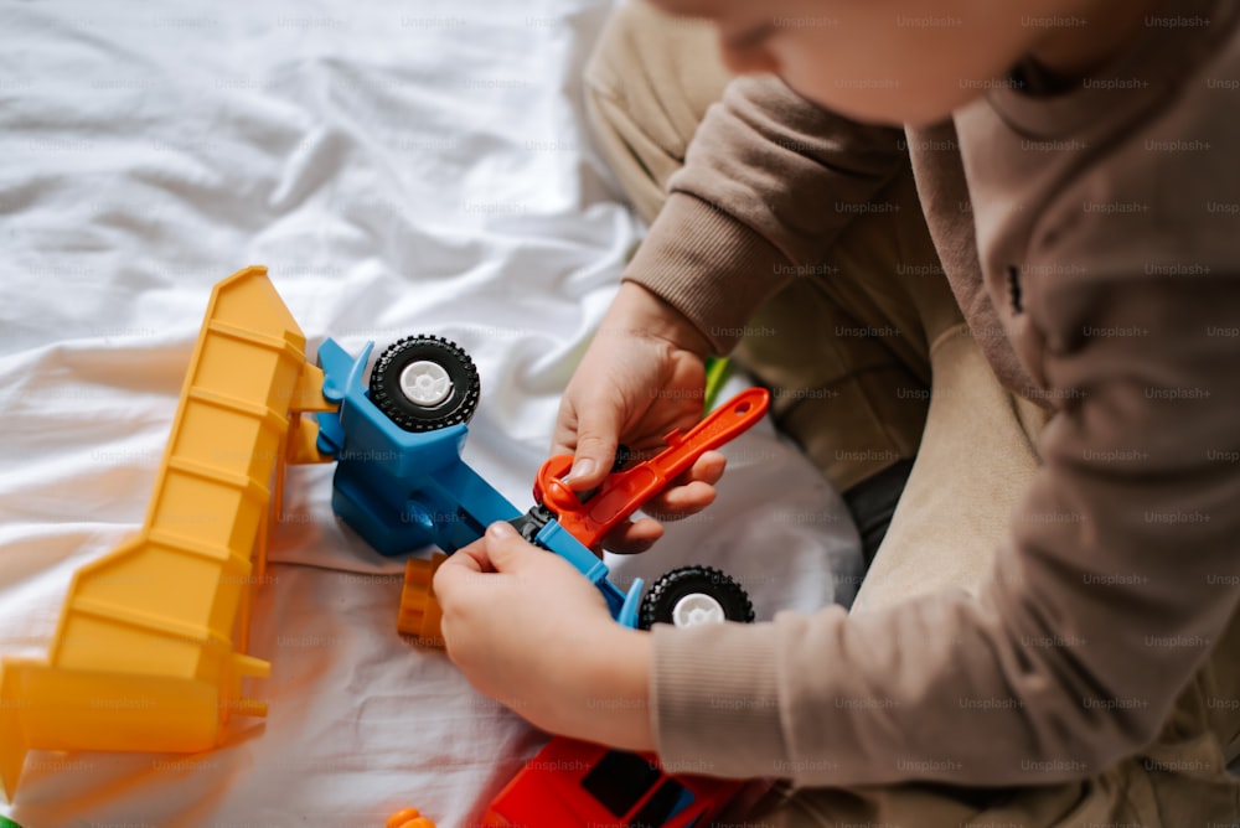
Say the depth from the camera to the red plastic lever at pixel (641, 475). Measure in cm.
70.9 cm
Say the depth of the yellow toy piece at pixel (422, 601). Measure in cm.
70.2 cm
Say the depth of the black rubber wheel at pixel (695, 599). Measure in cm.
67.3 cm
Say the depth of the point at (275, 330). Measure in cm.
69.0 cm
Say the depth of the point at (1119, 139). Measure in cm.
56.0 cm
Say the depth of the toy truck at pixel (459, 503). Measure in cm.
69.5 cm
